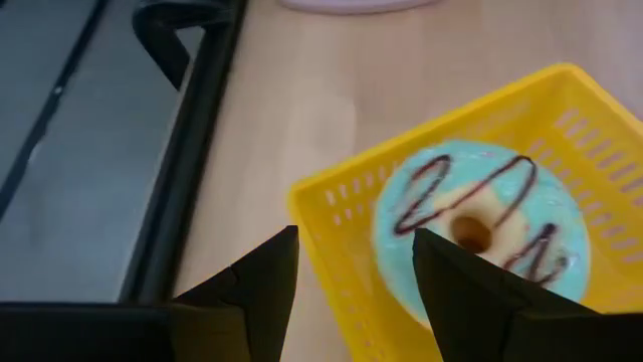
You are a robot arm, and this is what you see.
[request] left/right distance from the fingertips to the yellow tray at pixel 553,117
[reply] 109 millimetres right
[request] whats the distance to the blue-iced doughnut at pixel 469,180 from the gripper fingers
[reply] 58 millimetres
[request] Would moving the gripper 50 millimetres in its pointing direction leave it still before the yellow tray at pixel 553,117?
[reply] yes
